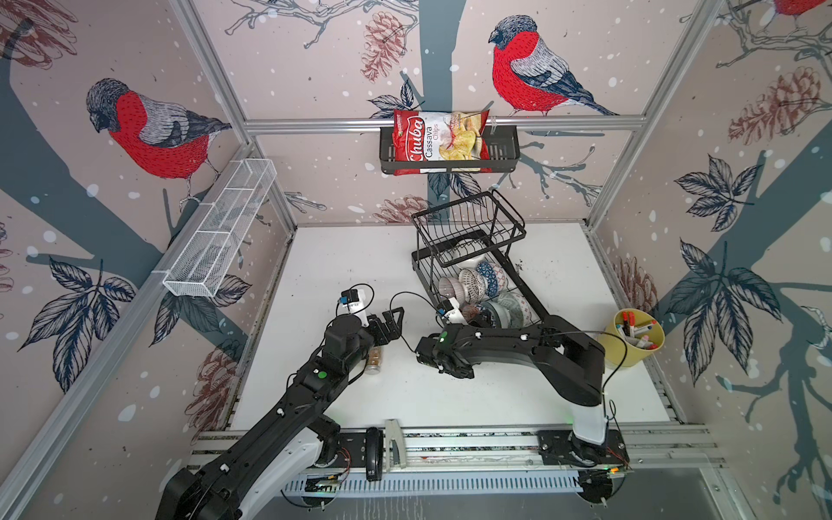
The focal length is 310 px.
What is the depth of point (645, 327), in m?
0.814
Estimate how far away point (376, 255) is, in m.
1.142
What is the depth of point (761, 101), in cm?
62.1
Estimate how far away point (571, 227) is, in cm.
122.7
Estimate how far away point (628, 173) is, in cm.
105.4
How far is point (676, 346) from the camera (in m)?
0.862
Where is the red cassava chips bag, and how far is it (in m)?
(418, 135), 0.889 m
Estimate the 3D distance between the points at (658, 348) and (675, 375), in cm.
21.3
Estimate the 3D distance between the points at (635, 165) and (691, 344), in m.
0.567
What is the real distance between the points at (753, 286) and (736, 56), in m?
0.489
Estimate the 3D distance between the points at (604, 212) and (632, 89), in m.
0.444
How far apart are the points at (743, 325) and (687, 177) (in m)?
0.373
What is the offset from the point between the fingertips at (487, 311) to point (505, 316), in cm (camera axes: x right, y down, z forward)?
5.8, 2.1, 4.1
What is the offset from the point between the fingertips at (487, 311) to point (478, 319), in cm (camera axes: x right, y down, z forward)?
-4.1, -0.1, -9.3
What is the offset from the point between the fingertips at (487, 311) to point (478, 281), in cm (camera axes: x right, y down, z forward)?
-1.2, -7.3, 8.3
